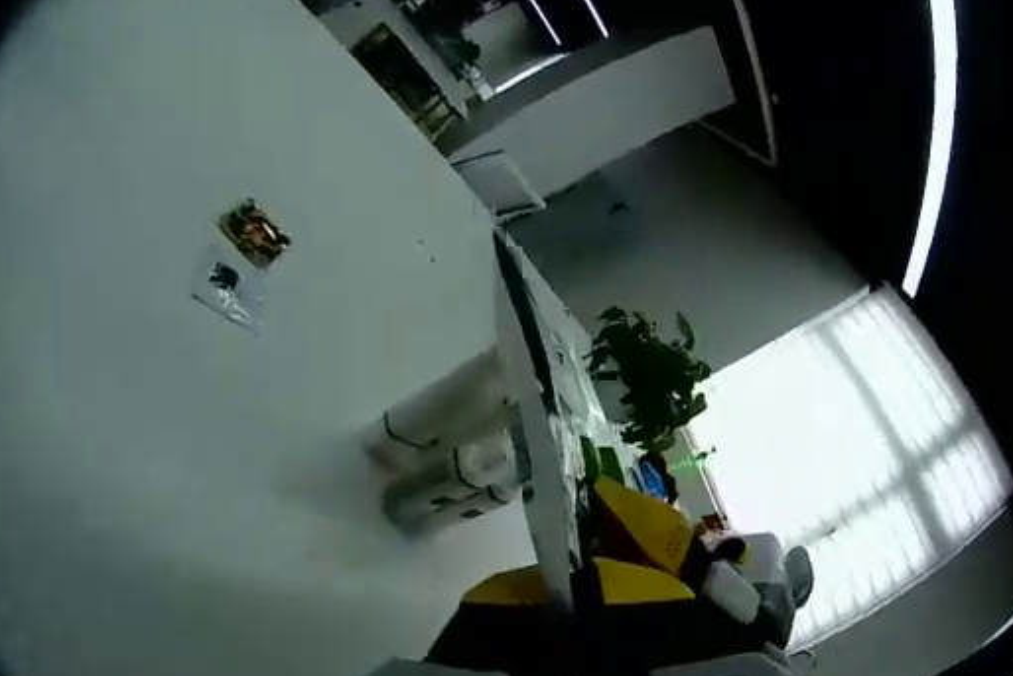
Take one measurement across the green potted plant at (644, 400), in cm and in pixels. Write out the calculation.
Actual span ≈ 31.6 cm
Opposite edges: (640, 445), (652, 324)
Apparent span = √((652 − 640)² + (445 − 324)²) = 122 px
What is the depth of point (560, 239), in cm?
352.6
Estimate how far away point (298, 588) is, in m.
0.186
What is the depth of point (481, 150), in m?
2.530
